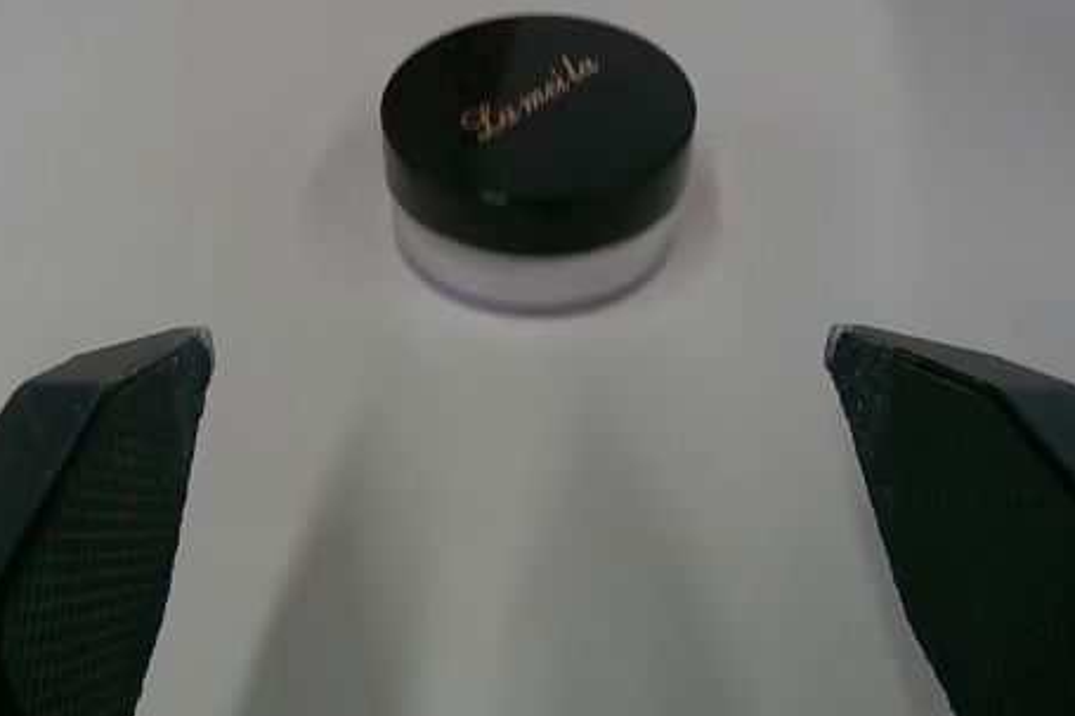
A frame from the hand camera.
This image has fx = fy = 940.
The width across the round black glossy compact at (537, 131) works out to 0.049 meters.
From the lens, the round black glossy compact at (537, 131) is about 0.152 meters away.
